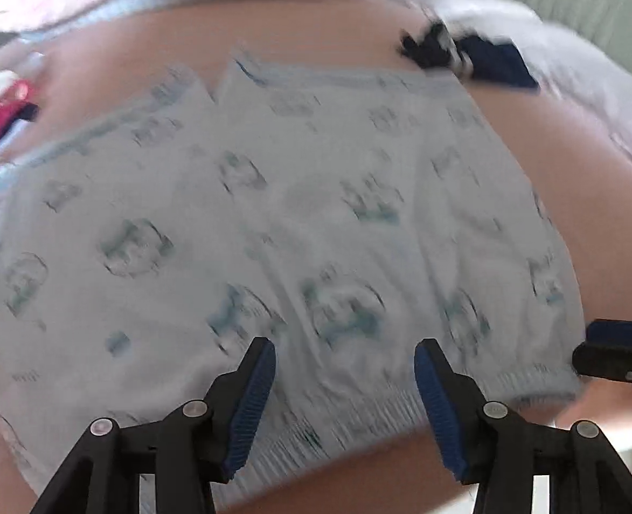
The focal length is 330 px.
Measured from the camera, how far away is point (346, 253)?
0.157 m

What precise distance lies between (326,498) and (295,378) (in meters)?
0.049

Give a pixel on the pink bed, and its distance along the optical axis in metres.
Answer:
(590, 169), 0.242 metres

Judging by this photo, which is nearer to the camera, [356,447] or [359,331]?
[356,447]

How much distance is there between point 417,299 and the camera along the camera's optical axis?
146 millimetres

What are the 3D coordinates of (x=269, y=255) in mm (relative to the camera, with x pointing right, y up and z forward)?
(-22, 1, 153)

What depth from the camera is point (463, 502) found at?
9.6 cm

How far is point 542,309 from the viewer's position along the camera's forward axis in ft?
0.482

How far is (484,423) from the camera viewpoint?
6.7 cm

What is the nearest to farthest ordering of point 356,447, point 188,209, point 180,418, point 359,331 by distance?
point 180,418, point 356,447, point 359,331, point 188,209

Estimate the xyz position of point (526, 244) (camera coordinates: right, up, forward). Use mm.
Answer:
(127, 8, 172)

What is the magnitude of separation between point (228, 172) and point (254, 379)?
0.129 m

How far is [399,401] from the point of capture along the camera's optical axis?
0.121 meters

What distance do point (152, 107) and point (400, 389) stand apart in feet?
0.869

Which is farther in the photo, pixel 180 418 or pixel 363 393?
pixel 363 393

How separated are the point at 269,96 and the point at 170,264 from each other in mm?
163

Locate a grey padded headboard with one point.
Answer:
[590,13]

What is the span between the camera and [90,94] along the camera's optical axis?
0.250 m

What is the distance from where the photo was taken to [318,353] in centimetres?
12.9
